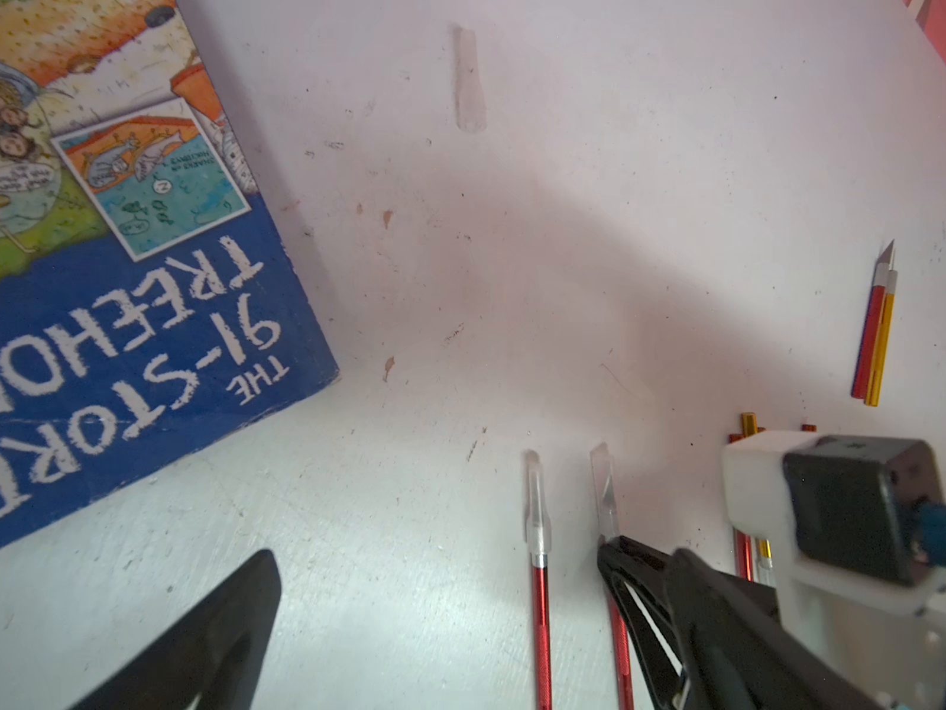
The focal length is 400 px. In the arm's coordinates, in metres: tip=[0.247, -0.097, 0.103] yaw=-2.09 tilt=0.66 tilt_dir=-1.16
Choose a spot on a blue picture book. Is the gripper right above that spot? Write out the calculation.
Blue picture book: pixel (86, 319)
Going straight down, the gripper lands at: (385, 478)
Error right in the picture ≈ -0.094 m
Error up in the picture ≈ 0.060 m
Picture right, in the arm's axes = (cos(yaw), sin(yaw)) = (cos(-2.09), sin(-2.09)) = (-0.496, -0.868)
Picture up, in the arm's axes = (-sin(yaw), cos(yaw)) = (0.868, -0.496)
Move = error right × picture right + error up × picture up = -0.094 × (-0.496, -0.868) + 0.060 × (0.868, -0.496) = (0.099, 0.052) m
Target = tip + move = (0.247, -0.097) + (0.099, 0.052) = (0.346, -0.045) m
Distance to move = √(0.099² + 0.052²) = 0.112 m
Lined up (within 0.02 m)? 0.112 ≥ 0.02, so no
